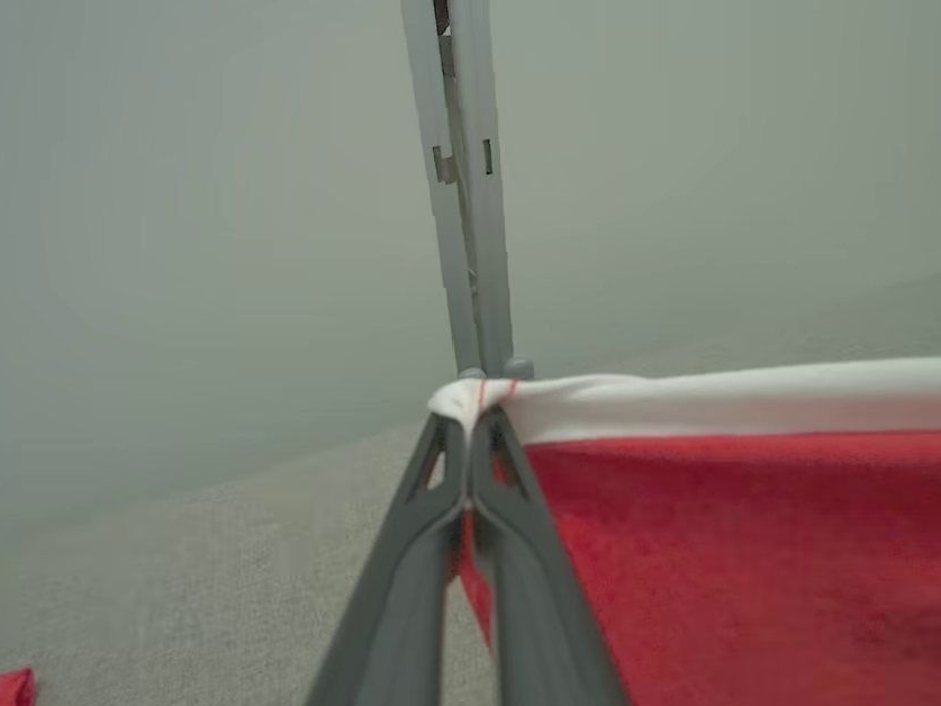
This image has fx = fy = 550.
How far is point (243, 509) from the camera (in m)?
0.31
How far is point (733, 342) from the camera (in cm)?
42.5
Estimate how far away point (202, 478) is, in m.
0.62
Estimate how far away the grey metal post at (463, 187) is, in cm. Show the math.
Real span ≈ 7.8 cm
Endpoints: (430, 190), (502, 184)
Apparent span = sqrt((502 - 430)^2 + (190 - 184)^2) = 72 px
Depth = focal length * real span / apparent span = 550 * 7.8 / 72 = 59.6 cm
